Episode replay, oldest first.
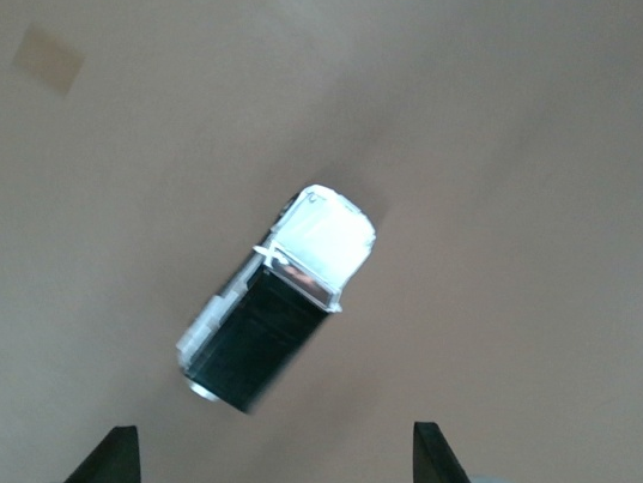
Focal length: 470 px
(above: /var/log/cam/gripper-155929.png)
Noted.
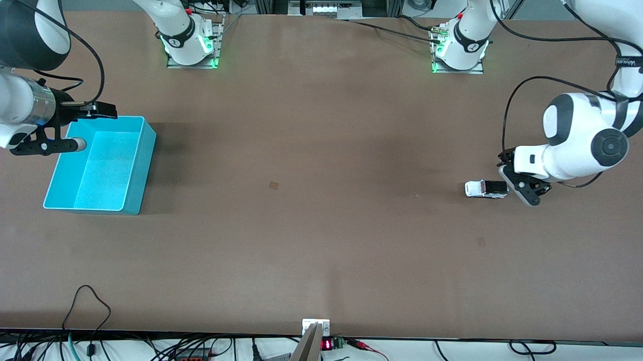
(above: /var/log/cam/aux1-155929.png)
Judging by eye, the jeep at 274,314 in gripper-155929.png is 9 inches from the camera.
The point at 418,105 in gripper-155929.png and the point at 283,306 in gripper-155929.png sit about 6 inches from each other.
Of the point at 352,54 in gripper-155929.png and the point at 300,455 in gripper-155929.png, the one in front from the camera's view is the point at 352,54 in gripper-155929.png.
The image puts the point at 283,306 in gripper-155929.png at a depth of 9 inches.
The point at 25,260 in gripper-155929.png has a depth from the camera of 10 inches.
